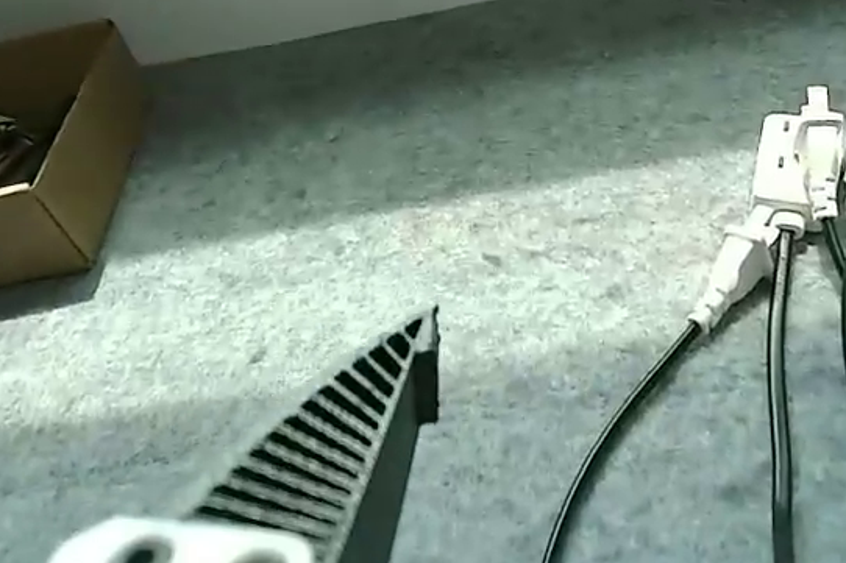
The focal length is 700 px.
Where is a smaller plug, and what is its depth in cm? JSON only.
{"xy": [743, 262], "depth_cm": 24.9}
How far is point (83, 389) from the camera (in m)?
0.272
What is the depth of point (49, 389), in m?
0.275
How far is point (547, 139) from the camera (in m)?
0.323
